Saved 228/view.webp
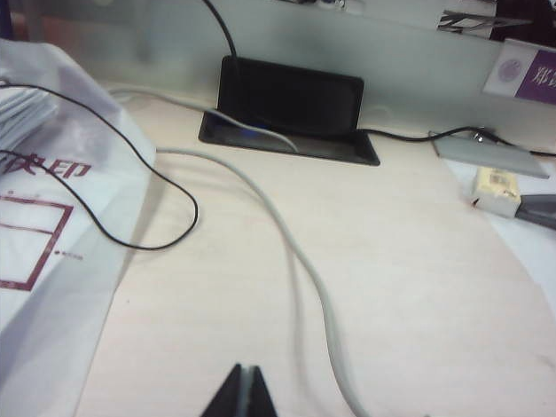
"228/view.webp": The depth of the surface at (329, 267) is 39.8 cm.
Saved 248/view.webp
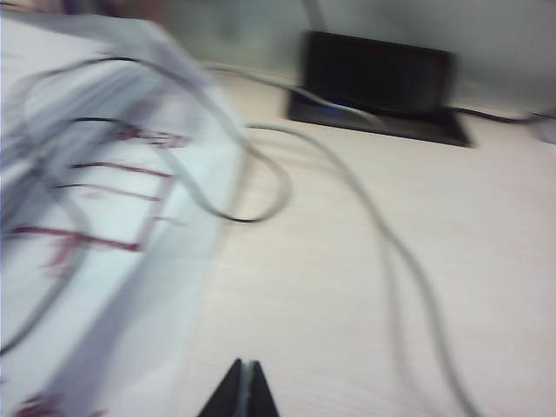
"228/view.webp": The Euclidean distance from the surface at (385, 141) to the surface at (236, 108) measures 24.9 cm.
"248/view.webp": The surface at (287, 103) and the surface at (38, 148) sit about 35.1 cm from each other.
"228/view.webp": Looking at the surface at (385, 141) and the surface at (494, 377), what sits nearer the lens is the surface at (494, 377).
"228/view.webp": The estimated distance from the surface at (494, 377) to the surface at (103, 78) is 66.8 cm.
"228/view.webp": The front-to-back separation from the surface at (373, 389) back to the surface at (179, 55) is 34.3 cm.
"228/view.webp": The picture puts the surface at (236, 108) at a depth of 63.5 cm.
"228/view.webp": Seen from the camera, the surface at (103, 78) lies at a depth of 66.3 cm.
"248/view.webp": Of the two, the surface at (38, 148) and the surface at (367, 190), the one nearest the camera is the surface at (38, 148).
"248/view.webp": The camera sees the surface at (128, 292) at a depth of 28.4 cm.
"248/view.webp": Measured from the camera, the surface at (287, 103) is 58.5 cm away.
